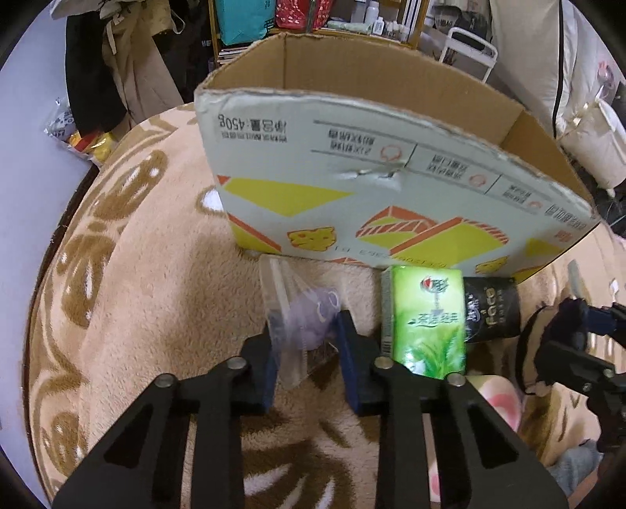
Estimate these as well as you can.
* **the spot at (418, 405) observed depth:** 2.3 inches
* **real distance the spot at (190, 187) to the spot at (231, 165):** 4.6 inches
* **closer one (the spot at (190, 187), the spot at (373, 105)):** The spot at (373, 105)
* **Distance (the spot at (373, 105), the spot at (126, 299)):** 7.5 inches
